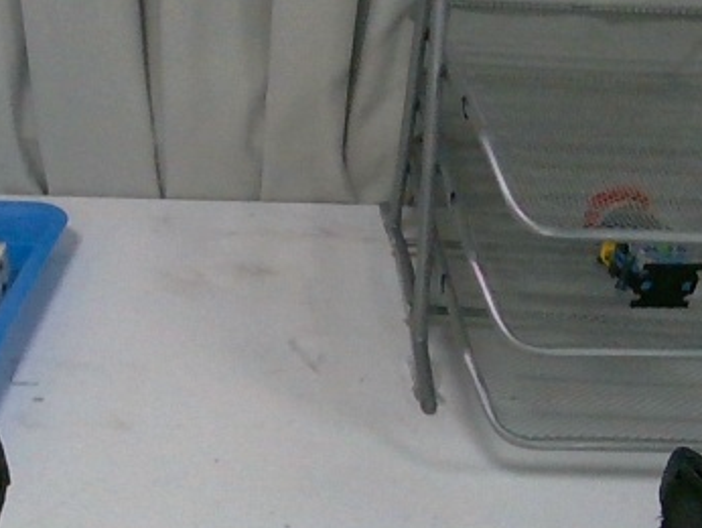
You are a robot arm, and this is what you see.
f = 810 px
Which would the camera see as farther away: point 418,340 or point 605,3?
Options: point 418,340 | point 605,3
point 605,3
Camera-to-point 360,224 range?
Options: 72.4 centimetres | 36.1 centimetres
72.4 centimetres
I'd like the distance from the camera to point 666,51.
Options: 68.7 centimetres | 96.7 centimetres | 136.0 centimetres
68.7 centimetres
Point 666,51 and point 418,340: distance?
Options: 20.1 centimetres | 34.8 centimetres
34.8 centimetres
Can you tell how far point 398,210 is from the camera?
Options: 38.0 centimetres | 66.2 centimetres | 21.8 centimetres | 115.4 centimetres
66.2 centimetres
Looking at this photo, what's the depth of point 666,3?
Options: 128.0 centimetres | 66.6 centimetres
66.6 centimetres
